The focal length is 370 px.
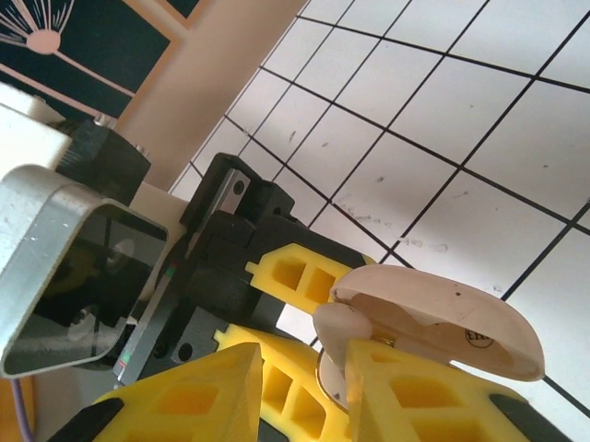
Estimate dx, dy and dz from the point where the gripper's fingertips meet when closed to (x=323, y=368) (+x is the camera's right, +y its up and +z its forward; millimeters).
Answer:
(6, -8, 14)

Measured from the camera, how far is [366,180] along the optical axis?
39.2cm

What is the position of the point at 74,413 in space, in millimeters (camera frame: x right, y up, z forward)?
(-347, -298, 567)

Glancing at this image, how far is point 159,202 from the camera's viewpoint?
134 mm

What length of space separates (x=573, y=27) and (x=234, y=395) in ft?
1.349

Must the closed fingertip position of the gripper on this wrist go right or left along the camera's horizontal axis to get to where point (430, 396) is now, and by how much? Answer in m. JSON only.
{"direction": "right", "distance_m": 0.024}

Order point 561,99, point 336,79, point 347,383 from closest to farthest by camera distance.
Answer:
point 347,383, point 561,99, point 336,79

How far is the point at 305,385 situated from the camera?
0.366 feet

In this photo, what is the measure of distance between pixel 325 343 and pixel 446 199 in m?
0.271

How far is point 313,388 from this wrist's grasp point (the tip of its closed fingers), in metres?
0.024

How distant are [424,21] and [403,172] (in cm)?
19.7

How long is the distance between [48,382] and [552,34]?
880 millimetres

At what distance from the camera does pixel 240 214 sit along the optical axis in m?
0.157

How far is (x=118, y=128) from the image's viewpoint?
2.017 feet

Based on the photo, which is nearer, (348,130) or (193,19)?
(348,130)

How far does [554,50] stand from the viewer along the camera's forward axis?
0.319 meters

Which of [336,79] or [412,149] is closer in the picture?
[412,149]

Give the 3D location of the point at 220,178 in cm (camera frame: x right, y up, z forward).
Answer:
(-3.0, 1.9, 14.7)

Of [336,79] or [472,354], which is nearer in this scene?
[472,354]

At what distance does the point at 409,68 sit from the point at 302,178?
0.175 metres

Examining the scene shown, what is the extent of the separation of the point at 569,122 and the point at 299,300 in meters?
0.300

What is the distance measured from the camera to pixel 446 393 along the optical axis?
0.219ft

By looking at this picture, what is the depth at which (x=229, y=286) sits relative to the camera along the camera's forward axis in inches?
5.50

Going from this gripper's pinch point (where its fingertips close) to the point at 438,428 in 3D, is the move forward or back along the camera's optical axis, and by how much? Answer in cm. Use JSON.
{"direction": "back", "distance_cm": 3.6}

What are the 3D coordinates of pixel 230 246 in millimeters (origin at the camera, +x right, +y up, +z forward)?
(-23, -8, 128)

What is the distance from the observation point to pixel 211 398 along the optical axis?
0.071m

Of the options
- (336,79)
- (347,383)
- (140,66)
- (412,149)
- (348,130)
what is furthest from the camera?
(140,66)
